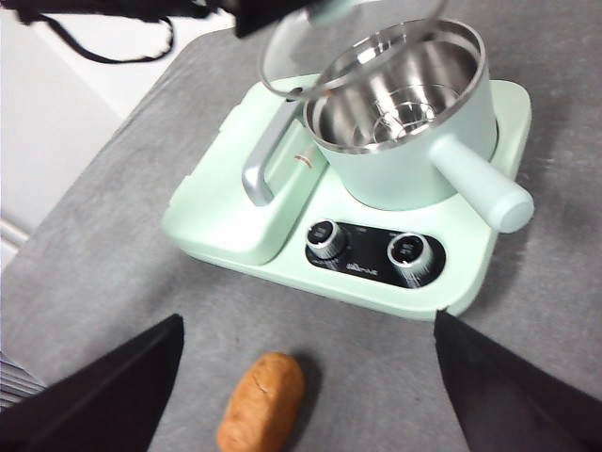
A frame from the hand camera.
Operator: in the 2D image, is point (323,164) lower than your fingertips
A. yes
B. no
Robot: B
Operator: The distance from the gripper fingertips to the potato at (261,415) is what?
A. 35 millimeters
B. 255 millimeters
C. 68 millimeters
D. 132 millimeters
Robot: B
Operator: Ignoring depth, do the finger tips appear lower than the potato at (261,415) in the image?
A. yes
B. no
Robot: B
